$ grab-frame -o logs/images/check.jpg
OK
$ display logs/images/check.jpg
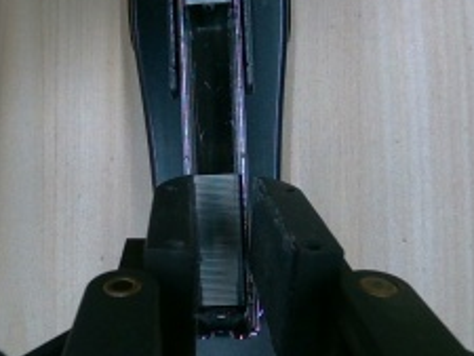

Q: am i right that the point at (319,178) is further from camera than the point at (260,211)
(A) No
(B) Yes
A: B
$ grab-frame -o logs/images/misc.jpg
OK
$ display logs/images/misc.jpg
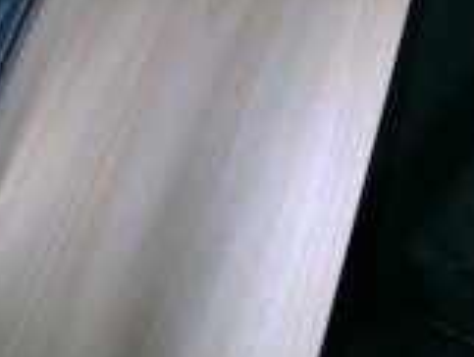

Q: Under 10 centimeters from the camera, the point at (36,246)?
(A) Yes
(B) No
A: B
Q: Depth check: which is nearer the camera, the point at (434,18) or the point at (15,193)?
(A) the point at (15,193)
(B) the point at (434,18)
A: A
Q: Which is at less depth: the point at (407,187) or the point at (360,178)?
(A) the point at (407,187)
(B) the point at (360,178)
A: B
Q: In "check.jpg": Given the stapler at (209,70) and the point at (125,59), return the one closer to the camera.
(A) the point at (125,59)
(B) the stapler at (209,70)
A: B
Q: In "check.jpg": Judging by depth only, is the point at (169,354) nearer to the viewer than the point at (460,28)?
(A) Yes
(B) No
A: A
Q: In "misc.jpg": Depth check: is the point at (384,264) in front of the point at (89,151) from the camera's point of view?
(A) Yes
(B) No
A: B
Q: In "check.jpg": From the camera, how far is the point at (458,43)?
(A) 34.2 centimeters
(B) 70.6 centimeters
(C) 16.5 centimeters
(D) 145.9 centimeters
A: C
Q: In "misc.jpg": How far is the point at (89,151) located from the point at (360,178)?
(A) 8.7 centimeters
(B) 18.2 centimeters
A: A
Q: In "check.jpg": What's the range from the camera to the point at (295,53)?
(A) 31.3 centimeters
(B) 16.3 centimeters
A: B
